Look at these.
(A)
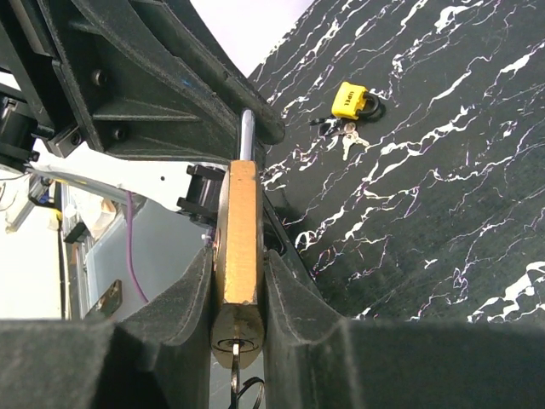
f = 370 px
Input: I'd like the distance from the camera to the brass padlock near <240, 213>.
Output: ~11.1 centimeters
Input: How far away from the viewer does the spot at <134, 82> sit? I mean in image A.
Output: ~15.5 centimeters
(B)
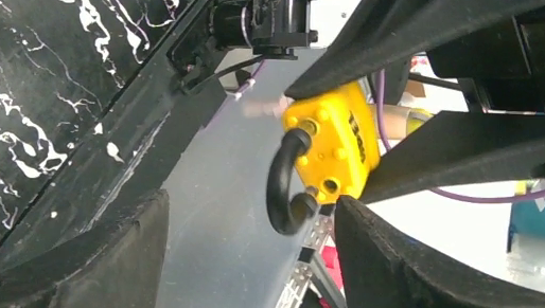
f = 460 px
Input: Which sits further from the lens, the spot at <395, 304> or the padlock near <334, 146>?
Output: The padlock near <334, 146>
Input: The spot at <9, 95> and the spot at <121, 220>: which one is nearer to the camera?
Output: The spot at <121, 220>
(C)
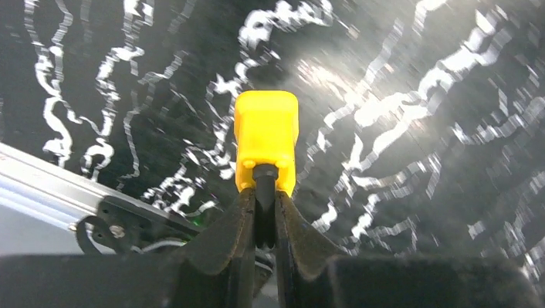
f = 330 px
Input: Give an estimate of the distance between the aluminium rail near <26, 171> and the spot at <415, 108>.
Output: ~37.1 centimeters
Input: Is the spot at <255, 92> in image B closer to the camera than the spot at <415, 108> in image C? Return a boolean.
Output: False
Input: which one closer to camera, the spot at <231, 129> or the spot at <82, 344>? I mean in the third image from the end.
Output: The spot at <82, 344>
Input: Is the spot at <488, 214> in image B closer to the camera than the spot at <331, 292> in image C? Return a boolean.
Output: False
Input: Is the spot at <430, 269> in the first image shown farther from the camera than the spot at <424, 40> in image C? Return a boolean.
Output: True
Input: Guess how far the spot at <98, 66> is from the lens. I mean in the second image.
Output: ~46.2 centimeters
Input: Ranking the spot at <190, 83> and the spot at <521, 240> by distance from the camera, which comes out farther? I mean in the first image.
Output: The spot at <521, 240>
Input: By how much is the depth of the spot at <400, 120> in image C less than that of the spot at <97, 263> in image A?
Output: 63.4 centimeters
